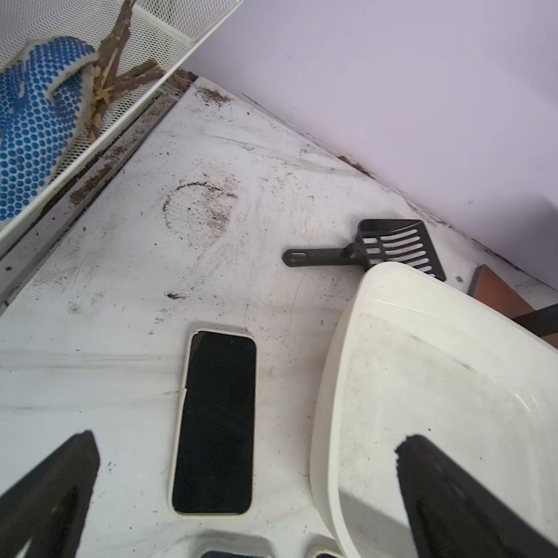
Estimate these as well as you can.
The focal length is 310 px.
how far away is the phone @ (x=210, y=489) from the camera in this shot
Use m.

0.271

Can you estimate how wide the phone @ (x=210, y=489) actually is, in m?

0.071

